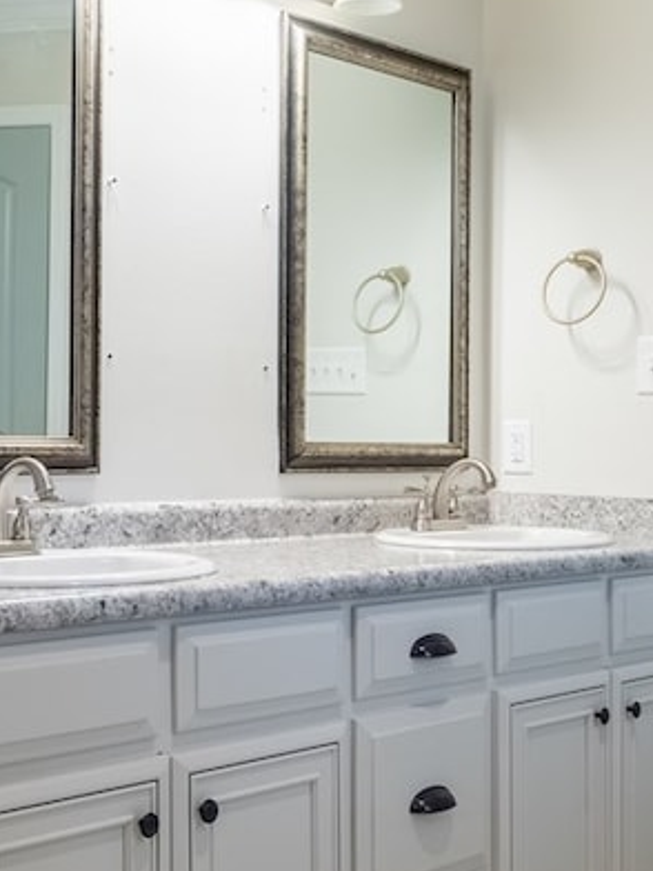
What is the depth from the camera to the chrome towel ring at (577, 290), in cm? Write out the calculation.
Opposite edges: (574, 249), (574, 330)
Actual span parallel to the image plane ≈ 16.8 cm
Span in the image = 330 - 249 = 81 px
Focal length ≈ 1320 px
Distance from the camera = focal length * actual span / span in the image = 1320 * 16.8 / 81 = 273.8 cm
